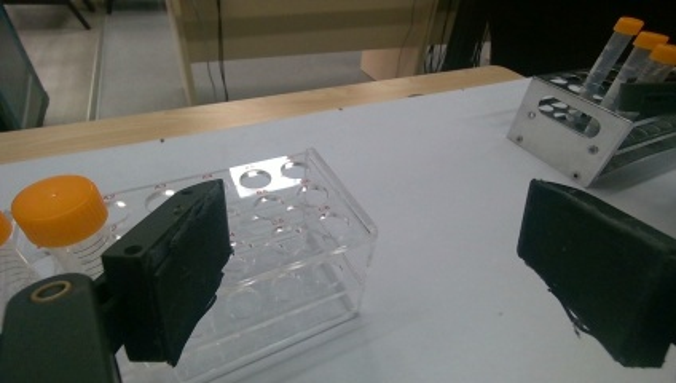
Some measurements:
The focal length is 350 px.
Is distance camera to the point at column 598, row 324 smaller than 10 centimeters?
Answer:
Yes.
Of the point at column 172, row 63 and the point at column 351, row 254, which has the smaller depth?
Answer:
The point at column 351, row 254.
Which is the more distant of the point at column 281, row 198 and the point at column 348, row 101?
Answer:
The point at column 348, row 101.
